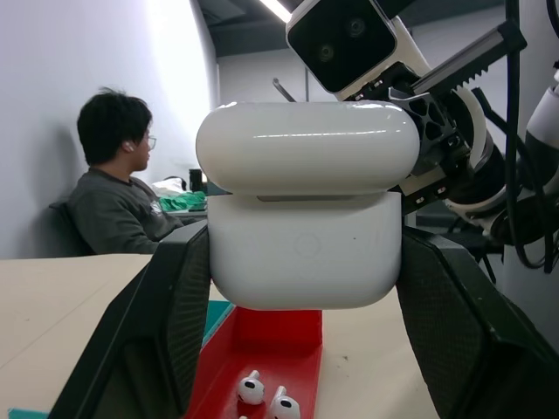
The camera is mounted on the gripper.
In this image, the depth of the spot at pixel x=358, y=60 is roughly sixteen centimetres.
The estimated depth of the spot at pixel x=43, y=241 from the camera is eighty-nine centimetres.
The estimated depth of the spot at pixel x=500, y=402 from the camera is six centimetres.
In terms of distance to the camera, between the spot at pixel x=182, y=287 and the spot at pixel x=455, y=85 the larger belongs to the spot at pixel x=455, y=85.
